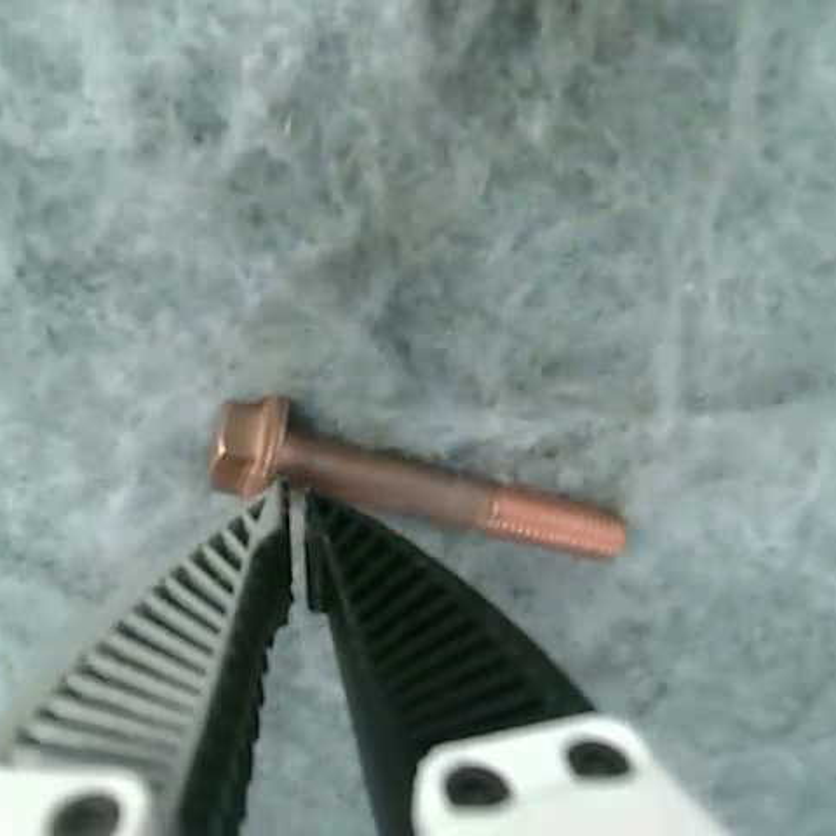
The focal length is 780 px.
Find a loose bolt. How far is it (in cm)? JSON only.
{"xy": [408, 490], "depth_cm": 13.2}
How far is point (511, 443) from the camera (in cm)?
13.3
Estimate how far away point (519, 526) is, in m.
0.135
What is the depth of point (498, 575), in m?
0.143
